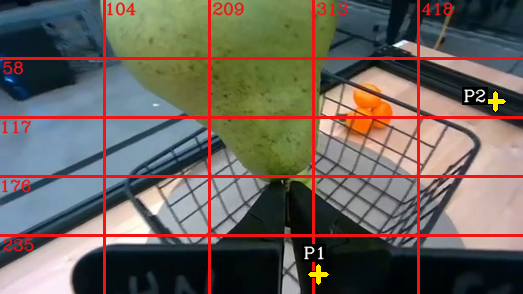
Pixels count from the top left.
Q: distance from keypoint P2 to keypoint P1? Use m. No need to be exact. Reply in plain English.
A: Around 0.62 metres, point to point.
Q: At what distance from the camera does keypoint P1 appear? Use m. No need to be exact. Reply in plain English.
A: Somewhere near 0.07 metres.
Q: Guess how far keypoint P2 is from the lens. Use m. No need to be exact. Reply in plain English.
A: Somewhere near 0.50 metres.
